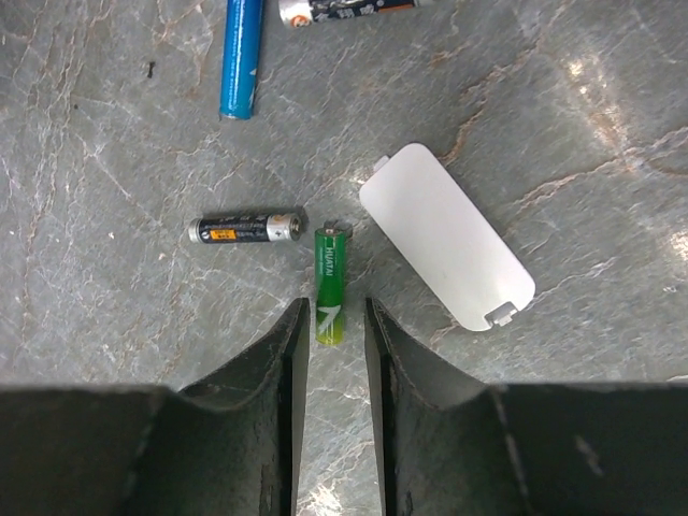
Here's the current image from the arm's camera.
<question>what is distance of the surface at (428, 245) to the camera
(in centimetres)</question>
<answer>13.3 centimetres</answer>
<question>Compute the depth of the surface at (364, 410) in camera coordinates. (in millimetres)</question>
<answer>172 millimetres</answer>
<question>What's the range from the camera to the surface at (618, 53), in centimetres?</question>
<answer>10.4 centimetres</answer>
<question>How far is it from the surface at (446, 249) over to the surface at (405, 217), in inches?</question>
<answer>0.6 inches</answer>
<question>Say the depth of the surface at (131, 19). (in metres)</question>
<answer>0.142 metres</answer>
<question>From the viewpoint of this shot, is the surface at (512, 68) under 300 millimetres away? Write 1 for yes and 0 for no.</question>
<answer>1</answer>
